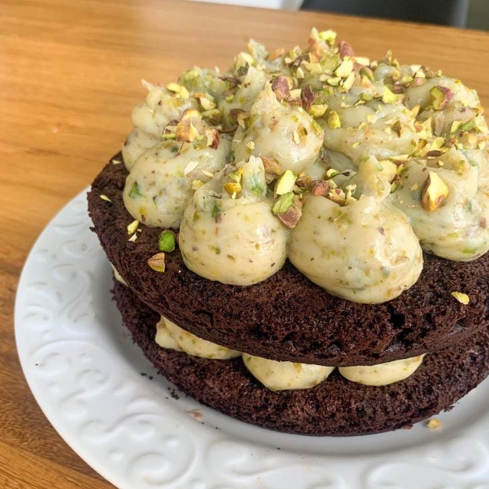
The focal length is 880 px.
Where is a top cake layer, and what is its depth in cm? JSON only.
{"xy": [313, 169], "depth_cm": 33.3}
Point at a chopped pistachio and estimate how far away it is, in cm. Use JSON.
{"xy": [433, 192], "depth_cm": 30.4}
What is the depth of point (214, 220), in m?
0.303
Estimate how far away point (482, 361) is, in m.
0.349
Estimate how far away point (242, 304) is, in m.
0.308
